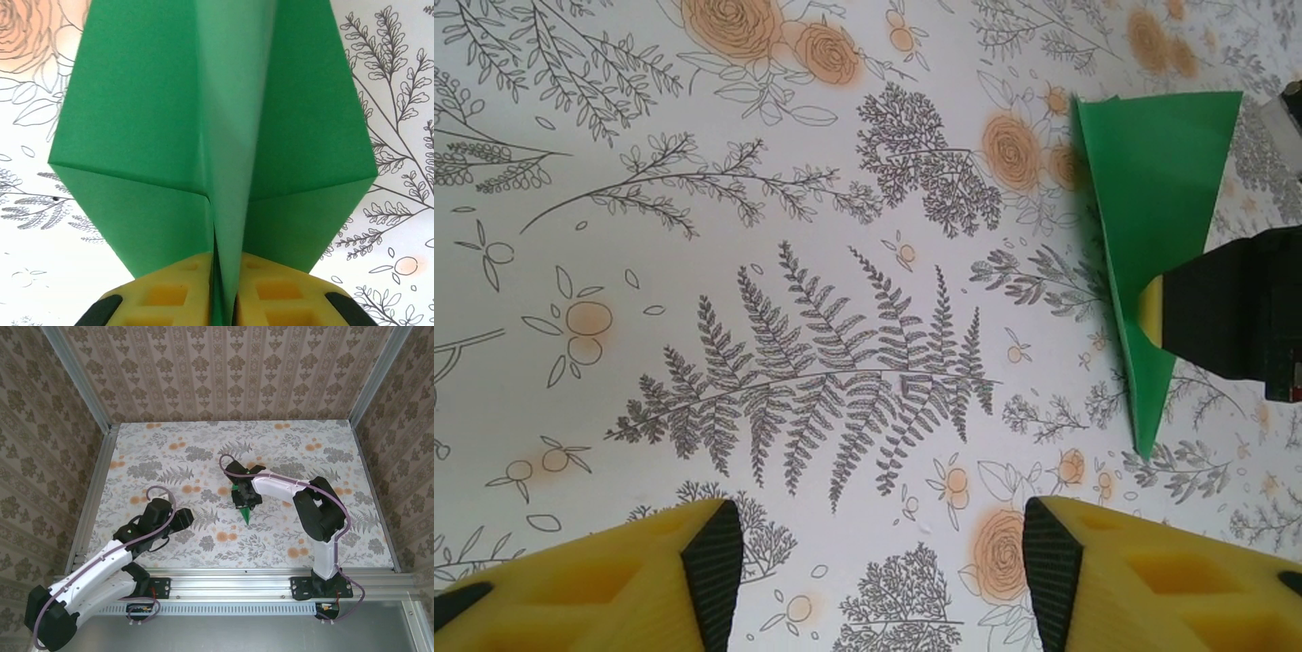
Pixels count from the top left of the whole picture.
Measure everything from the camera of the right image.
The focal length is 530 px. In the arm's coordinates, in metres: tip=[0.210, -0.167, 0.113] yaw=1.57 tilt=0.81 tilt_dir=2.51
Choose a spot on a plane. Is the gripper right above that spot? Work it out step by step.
Plane: at (1146, 190)
Where the gripper would land: (724, 475)
Error right in the image ≈ 0.216 m
Error up in the image ≈ 0.137 m
Image right, in the arm's axes = (cos(yaw), sin(yaw)) = (cos(1.57), sin(1.57)) = (0.001, 1.000)
Image up, in the arm's axes = (-sin(yaw), cos(yaw)) = (-1.000, 0.001)
Move = error right × image right + error up × image up = 0.216 × (0.001, 1.000) + 0.137 × (-1.000, 0.001) = (-0.137, 0.216) m
Goal = tip + move = (0.210, -0.167) + (-0.137, 0.216) = (0.073, 0.049) m
Length of the move = √((-0.137)² + 0.216²) = 0.256 m
Lined up (within 0.02 m)? 0.256 ≥ 0.02, so no
